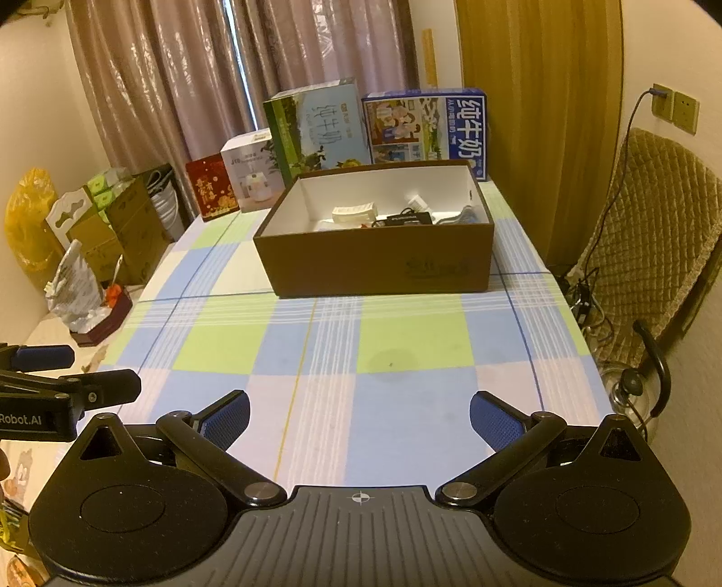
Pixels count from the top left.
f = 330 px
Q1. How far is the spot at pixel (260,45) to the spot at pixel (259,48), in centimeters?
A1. 1.5cm

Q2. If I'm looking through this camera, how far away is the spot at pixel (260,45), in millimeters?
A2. 1160mm

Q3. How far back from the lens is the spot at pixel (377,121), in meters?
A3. 0.683m

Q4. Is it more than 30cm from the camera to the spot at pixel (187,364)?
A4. yes

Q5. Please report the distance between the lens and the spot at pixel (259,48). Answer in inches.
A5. 46.0in

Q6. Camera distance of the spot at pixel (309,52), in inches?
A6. 48.0in

